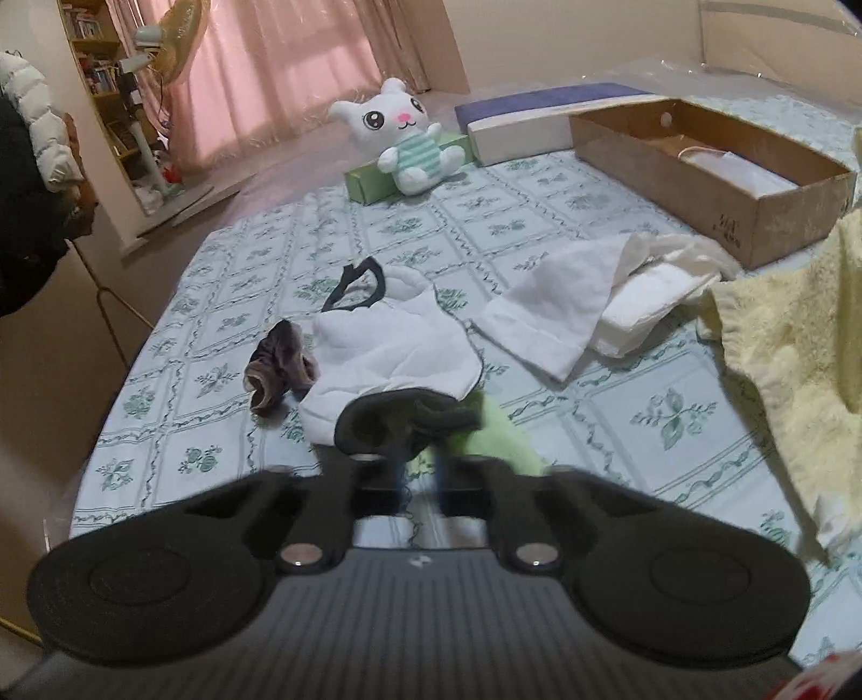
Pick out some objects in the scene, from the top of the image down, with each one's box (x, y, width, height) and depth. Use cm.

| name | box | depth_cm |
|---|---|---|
| pink curtain | [110, 0, 271, 172] | 157.5 |
| white plush toy | [329, 78, 136, 117] | 47.4 |
| green box | [345, 132, 129, 73] | 53.8 |
| white folded cloth | [474, 234, 267, 147] | 21.9 |
| white folded cloth | [298, 266, 184, 179] | 22.8 |

